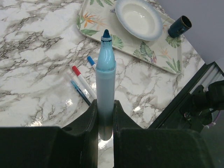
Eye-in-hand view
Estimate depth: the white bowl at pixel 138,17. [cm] 55.4 cm
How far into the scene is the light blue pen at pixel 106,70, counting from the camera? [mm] 91 mm
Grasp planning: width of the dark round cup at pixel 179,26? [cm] 6.2 cm
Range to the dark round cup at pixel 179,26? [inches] 22.5 in
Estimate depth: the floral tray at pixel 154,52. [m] 0.544 m
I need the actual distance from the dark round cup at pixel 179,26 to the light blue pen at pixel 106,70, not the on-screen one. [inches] 23.9 in
